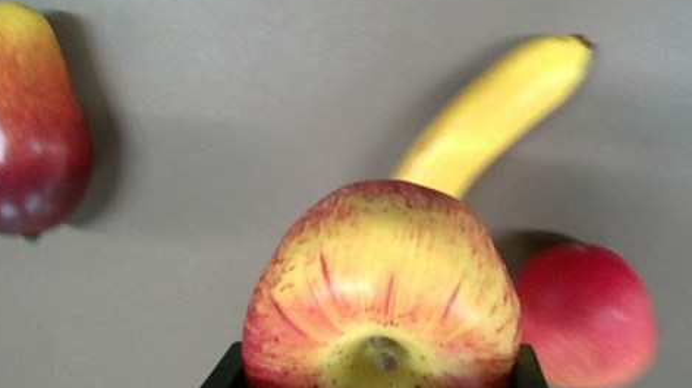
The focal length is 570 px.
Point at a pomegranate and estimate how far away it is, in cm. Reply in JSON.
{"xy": [584, 316], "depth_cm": 28.0}
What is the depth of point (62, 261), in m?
0.345
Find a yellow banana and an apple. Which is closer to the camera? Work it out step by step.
Yellow banana: pixel (493, 110), depth: about 29.1 cm
Apple: pixel (381, 331), depth: about 12.7 cm
Depths: 12.7 < 29.1
Closer: apple
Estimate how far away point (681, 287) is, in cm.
35.1
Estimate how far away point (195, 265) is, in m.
0.346
